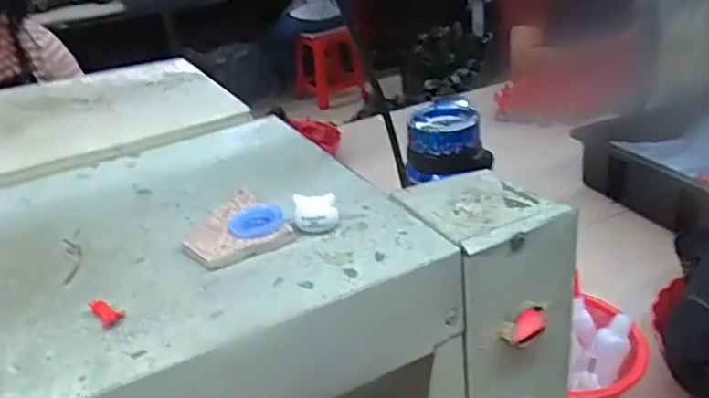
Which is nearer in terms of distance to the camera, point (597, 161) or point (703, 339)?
point (703, 339)

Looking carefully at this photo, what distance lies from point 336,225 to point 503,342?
0.412 ft

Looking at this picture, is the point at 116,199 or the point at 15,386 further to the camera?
the point at 116,199

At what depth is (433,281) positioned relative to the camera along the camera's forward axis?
0.32 metres

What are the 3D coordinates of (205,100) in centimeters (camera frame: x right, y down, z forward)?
(-15.6, -10.3, 62.6)

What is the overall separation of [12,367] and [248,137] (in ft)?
0.90

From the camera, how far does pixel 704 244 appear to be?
65.0 centimetres

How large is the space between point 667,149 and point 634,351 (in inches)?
22.08

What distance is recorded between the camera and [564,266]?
363 mm

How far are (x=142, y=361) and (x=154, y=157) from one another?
263 mm

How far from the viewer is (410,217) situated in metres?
0.35

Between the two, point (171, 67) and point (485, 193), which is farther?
point (171, 67)

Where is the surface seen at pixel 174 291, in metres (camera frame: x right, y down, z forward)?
(-0.093, 0.048, 0.311)

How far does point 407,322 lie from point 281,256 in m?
0.08

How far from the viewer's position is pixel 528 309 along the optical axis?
358 mm

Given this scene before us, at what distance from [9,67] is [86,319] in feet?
3.43

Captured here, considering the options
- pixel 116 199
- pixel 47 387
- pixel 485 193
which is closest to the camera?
pixel 47 387

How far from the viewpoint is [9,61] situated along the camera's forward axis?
114.2 cm

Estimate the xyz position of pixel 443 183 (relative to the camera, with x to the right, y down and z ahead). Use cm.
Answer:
(5.9, -1.0, 39.4)

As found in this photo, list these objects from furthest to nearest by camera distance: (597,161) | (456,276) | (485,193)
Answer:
1. (597,161)
2. (485,193)
3. (456,276)

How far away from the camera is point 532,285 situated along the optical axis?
357 millimetres

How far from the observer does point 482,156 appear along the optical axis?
0.55 metres

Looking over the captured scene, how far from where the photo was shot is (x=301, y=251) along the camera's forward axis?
1.091ft
